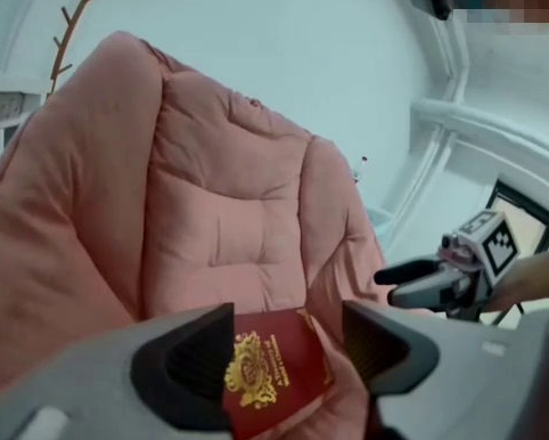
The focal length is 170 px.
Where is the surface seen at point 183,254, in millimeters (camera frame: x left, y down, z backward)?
(141, 54, -249)

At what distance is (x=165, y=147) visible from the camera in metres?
0.231

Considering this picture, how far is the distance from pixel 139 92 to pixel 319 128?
3.770ft

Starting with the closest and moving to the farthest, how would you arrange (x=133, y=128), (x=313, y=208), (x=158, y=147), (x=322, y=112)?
(x=133, y=128) < (x=158, y=147) < (x=313, y=208) < (x=322, y=112)

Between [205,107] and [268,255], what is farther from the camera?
[268,255]

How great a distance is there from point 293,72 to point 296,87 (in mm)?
91

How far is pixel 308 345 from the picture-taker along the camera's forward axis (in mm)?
266

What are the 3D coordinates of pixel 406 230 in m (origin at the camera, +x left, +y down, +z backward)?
(-1.482, 0.122, -1.648)

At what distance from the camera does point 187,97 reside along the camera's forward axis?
230 millimetres

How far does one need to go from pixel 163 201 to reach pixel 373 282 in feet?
1.386

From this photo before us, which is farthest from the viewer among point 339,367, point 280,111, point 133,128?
point 280,111

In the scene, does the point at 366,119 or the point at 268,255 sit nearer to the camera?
the point at 268,255

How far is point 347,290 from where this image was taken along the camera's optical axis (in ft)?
1.130

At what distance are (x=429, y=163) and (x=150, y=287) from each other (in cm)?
234.5

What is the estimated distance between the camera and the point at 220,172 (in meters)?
0.300

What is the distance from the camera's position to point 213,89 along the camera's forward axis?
249 millimetres

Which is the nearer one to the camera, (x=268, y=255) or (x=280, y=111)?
(x=268, y=255)

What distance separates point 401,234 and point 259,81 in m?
1.998

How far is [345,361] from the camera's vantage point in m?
0.280

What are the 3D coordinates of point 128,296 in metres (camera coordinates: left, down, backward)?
(0.185, 0.096, -0.169)

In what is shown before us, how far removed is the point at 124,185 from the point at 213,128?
16.5 cm

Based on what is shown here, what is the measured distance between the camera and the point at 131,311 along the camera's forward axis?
0.171m

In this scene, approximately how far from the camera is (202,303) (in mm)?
253
